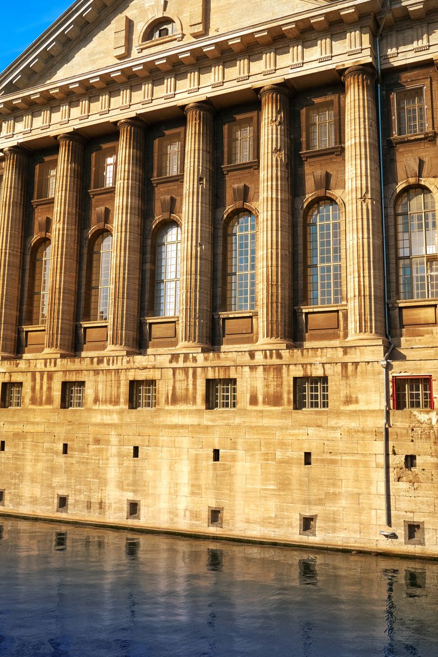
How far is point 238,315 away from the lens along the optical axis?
30.9 meters

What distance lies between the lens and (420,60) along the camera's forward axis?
28058mm

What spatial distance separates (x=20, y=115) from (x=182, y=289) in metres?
16.1

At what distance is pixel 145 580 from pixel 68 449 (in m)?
13.3

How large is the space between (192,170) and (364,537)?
18.4 metres

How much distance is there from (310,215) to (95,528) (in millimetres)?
17452

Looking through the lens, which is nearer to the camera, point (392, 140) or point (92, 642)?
point (92, 642)

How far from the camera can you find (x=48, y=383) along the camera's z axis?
3438 cm

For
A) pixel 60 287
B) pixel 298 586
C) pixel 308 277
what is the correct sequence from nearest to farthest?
pixel 298 586 → pixel 308 277 → pixel 60 287

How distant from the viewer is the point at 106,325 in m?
34.5

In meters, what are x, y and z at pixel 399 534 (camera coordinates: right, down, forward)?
(6.64, 7.59, 24.51)

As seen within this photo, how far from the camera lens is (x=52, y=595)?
19083 mm

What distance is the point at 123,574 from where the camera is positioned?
21517 millimetres

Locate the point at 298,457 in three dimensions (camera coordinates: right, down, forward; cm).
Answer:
(322, 522, 2698)

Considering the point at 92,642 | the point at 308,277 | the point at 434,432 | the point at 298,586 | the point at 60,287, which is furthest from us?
the point at 60,287

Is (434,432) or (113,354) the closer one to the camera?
(434,432)

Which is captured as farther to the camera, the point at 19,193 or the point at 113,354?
the point at 19,193

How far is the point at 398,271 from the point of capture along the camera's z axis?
28000mm

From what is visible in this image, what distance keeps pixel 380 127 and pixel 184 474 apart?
1755cm

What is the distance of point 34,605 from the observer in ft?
59.3

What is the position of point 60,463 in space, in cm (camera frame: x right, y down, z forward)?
(-779, 662, 3293)

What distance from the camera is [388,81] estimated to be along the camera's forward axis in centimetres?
2921

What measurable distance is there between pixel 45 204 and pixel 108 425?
14.2 meters
